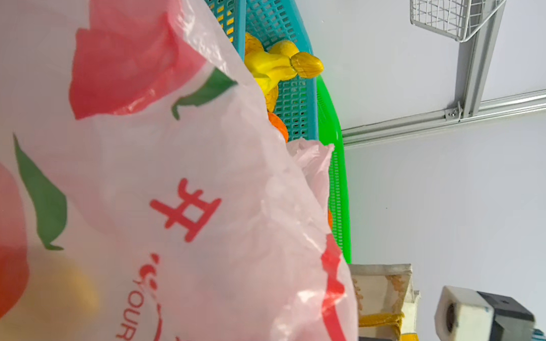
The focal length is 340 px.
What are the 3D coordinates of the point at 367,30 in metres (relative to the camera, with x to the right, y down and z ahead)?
(0.165, -0.221, 0.608)

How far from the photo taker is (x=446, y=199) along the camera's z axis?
2.487 feet

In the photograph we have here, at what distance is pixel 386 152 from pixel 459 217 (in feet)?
0.742

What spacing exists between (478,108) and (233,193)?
31.79 inches

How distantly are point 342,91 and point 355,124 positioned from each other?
0.132 metres

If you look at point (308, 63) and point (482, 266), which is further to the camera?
point (482, 266)

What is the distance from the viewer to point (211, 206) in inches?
4.02

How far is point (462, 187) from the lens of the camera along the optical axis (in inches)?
29.68

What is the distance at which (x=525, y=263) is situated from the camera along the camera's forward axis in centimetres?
65.9

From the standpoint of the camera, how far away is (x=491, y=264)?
2.237 ft

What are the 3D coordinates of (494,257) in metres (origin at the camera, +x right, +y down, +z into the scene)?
(0.478, 0.175, 0.684)

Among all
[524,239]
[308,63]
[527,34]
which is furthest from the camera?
[524,239]

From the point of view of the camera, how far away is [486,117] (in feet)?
2.497

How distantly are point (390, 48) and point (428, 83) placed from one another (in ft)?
0.467

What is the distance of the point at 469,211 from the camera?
73.2 centimetres

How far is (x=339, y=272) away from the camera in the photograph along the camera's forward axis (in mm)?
93

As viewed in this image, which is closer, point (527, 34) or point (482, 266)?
point (527, 34)

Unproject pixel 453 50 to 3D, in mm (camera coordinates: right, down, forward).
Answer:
(337, -205, 640)

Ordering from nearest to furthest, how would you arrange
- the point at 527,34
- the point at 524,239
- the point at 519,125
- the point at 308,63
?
1. the point at 308,63
2. the point at 527,34
3. the point at 524,239
4. the point at 519,125

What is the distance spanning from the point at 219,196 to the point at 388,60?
647mm

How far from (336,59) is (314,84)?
4.72 inches

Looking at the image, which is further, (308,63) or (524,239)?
(524,239)

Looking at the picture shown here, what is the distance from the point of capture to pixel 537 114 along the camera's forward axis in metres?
0.746
